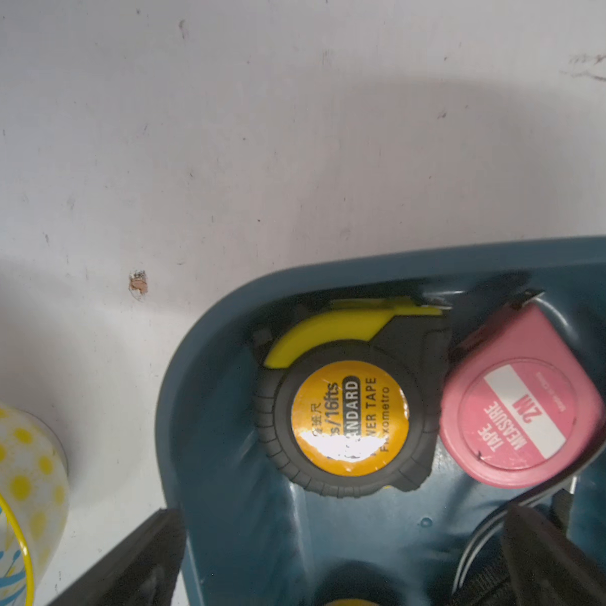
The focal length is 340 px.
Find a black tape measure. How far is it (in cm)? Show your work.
Pixel: (348, 420)
Opposite edges: (256, 386), (440, 404)
Size in pixels = √((440 - 256)² + (404 - 386)²) = 185 px
Physical size ≈ 6.4 cm
Distance from the camera = focal length · physical size / size in pixels = 340 · 6.4 / 185 = 11.8 cm
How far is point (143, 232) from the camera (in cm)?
15.1
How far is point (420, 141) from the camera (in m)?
0.136
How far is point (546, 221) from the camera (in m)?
0.139
